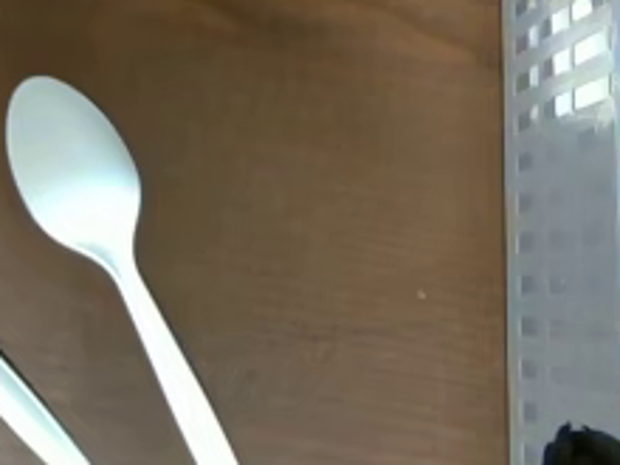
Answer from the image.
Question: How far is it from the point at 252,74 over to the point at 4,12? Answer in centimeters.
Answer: Roughly 8.7 cm.

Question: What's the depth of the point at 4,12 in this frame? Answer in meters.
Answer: Roughly 0.290 m.

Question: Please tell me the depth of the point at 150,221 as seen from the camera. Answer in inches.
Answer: Roughly 11.8 in.

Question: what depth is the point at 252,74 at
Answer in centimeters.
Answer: Roughly 31.2 cm.

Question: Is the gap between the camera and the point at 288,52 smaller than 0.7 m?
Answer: Yes.

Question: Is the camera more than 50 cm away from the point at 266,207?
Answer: No.

